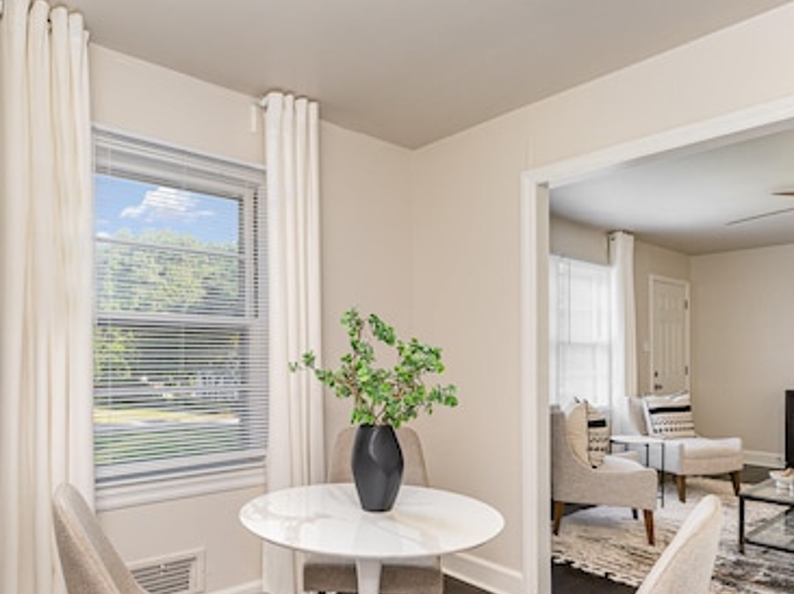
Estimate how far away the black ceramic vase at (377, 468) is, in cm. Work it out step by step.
Edges: (377, 424), (377, 513)
Real size ≈ 27.5 cm
Size in the image = 513 - 424 = 89 px
Focal length ≈ 600 px
Depth = focal length · real size / size in the image = 600 · 27.5 / 89 = 185.4 cm
